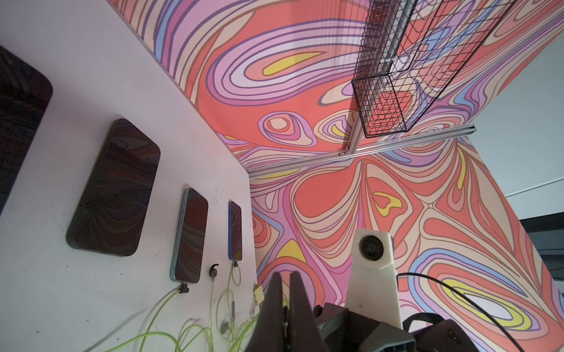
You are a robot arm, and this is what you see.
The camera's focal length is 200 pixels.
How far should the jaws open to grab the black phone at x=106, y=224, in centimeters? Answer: The real-world width of the black phone at x=106, y=224 is close to 6.9 centimeters.
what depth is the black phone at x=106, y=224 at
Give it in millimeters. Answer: Measured from the camera, the black phone at x=106, y=224 is 204 millimeters away.
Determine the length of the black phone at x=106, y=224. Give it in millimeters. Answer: Based on the photo, the length of the black phone at x=106, y=224 is estimated at 148 millimeters.
